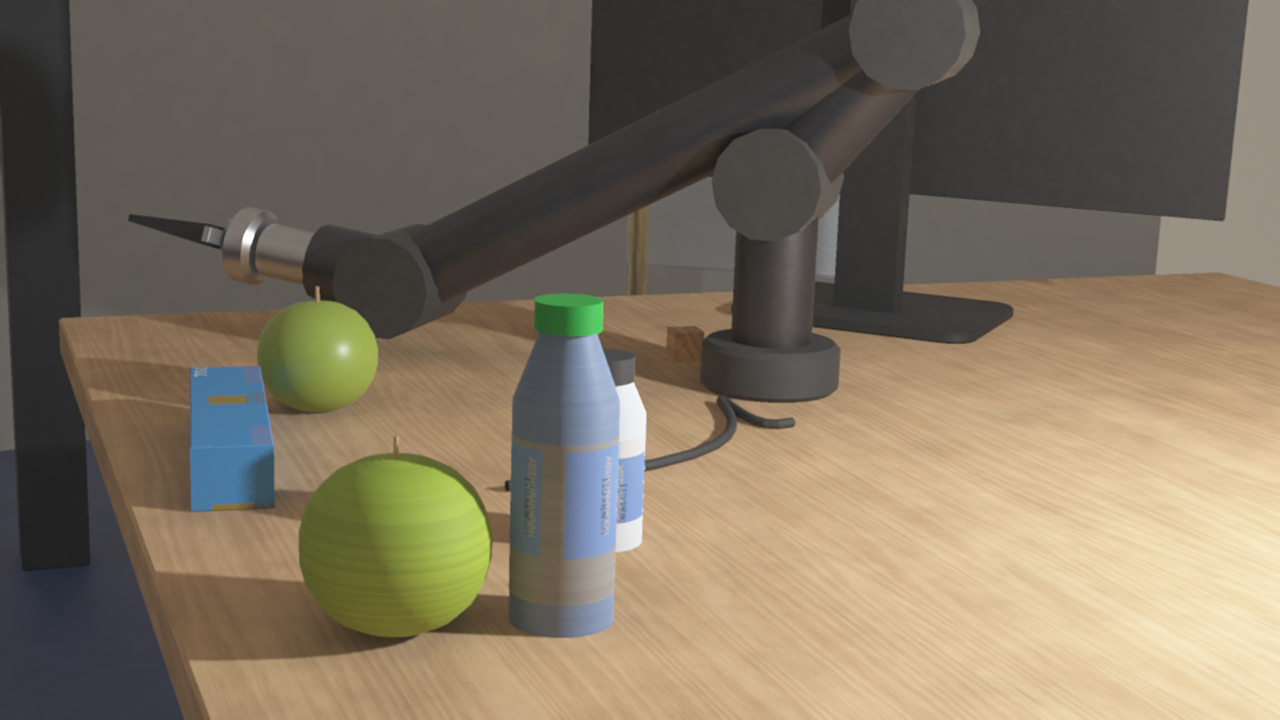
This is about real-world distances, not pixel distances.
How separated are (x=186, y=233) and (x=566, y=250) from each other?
11.069 ft

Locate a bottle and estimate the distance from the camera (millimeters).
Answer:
(564,475), 738 millimeters

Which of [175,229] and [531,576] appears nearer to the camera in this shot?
[531,576]

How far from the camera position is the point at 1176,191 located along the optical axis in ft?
4.541

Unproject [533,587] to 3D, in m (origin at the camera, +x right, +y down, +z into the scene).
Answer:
(-0.047, 0.100, 0.753)

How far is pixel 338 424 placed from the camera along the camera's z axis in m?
1.096

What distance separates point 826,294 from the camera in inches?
61.42

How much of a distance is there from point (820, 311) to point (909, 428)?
35.4 centimetres

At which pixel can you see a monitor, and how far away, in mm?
(973,132), 1448 mm

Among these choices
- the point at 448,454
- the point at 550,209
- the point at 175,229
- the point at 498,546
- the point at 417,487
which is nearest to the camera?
the point at 417,487

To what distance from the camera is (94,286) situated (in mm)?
3965

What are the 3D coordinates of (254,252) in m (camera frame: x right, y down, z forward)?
(-0.296, -0.083, 1.315)

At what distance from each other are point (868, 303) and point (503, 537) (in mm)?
674

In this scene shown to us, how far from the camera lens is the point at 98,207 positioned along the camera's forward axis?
3934 millimetres

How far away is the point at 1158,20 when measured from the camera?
1366mm

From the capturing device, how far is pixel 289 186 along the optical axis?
164.91 inches

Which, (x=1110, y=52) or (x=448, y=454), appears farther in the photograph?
(x=1110, y=52)

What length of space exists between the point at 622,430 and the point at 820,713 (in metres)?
0.217

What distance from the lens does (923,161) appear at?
4.827ft
